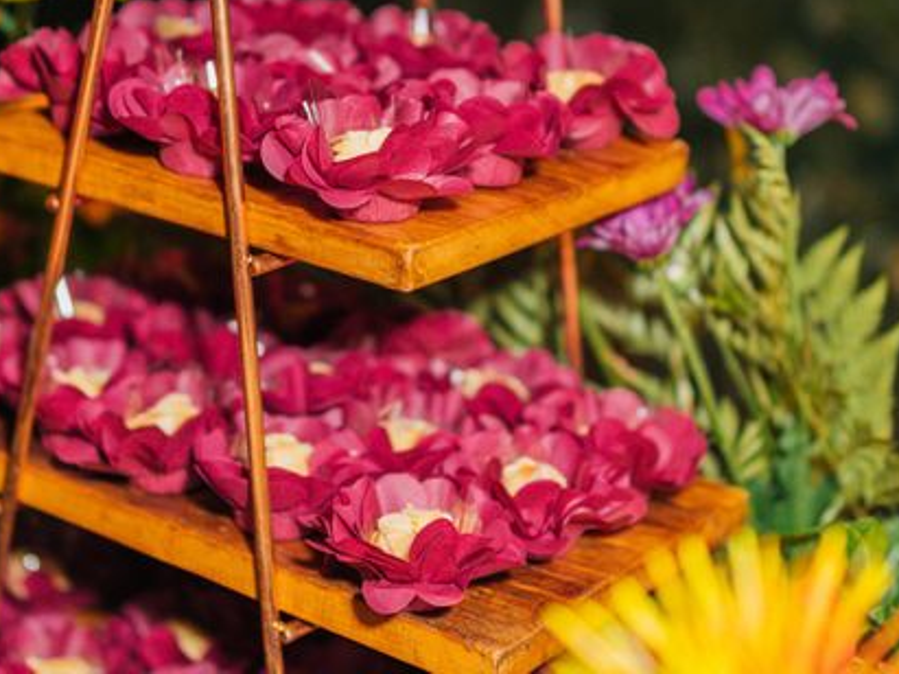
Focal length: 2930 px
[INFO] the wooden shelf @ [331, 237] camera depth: 39 in.
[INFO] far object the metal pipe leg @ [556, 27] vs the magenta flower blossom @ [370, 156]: The metal pipe leg.
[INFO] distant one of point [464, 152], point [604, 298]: Point [604, 298].
